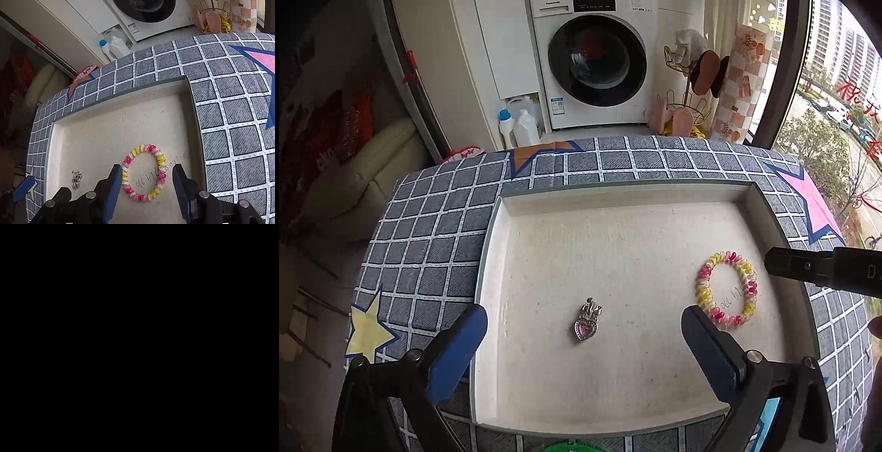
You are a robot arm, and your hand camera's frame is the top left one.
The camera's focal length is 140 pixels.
Report the depth value at the surface at (90, 118). In millimeters, please. Roughly is fine. Format: JSON
=> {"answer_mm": 264}
The surface at (117, 22) and the surface at (198, 172): which is further from the camera? Format: JSON
=> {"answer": "surface at (117, 22)"}
how far away is the surface at (113, 204) from the camera in this shot
In millimeters, please. Roughly is fine. Format: JSON
=> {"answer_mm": 75}
Estimate the real-world distance between the surface at (194, 198) and the surface at (179, 156). In millimeters, please. Roughly is fine. Format: JSON
=> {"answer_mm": 94}
